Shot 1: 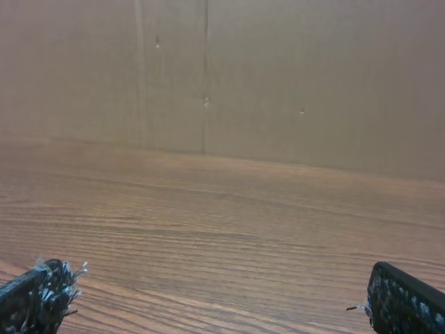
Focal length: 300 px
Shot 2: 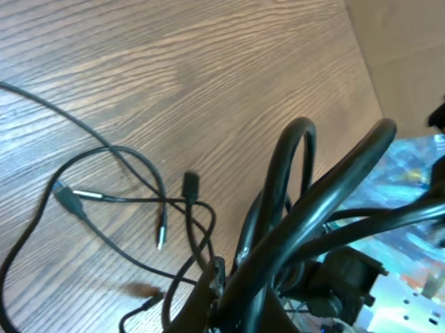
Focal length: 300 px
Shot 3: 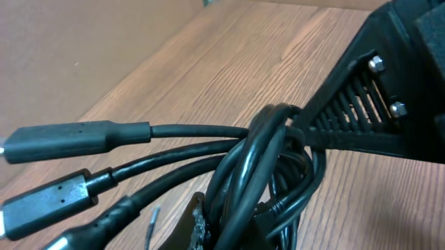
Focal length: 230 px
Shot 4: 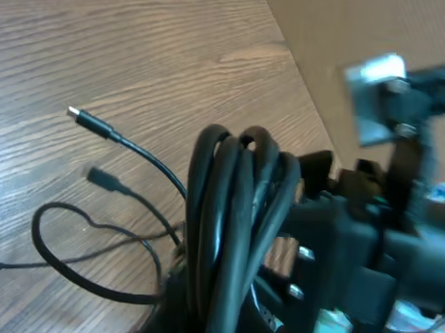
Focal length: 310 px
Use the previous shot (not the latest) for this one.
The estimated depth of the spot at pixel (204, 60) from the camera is 614 mm.
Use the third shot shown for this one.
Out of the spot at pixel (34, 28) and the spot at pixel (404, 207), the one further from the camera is the spot at pixel (34, 28).
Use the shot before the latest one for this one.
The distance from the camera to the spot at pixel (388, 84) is 92 mm.
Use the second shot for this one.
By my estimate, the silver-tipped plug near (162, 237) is 381 mm from the camera.
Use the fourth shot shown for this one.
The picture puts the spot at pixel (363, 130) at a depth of 145 mm.
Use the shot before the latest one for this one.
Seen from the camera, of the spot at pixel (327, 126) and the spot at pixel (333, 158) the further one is the spot at pixel (333, 158).
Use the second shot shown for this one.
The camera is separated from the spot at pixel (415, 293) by 338 mm.
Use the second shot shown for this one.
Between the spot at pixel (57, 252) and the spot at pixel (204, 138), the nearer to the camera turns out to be the spot at pixel (57, 252).
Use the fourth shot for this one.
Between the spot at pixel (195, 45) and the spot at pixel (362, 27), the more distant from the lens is the spot at pixel (362, 27).
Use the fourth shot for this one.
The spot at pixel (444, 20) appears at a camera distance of 559 mm.
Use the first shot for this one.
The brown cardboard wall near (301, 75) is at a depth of 558 mm.
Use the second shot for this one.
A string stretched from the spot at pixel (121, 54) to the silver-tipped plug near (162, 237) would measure 229 mm.
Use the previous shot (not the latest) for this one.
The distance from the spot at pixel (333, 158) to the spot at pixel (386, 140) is 301 mm.
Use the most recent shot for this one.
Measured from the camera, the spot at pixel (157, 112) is 463 mm away.
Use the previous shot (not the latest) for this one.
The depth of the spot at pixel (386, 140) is 98 mm.
